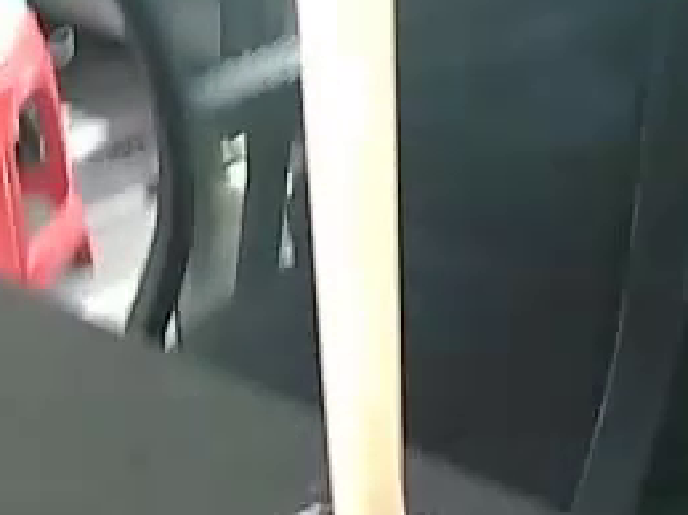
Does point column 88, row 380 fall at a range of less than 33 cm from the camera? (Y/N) N
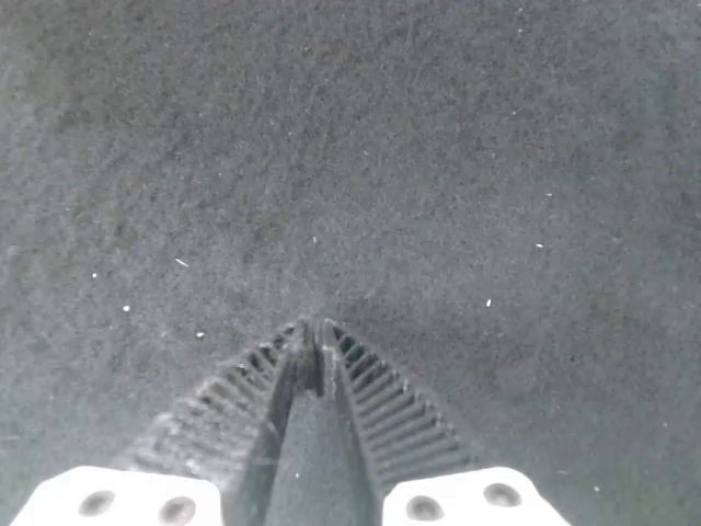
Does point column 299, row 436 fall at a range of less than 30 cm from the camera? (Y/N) Y
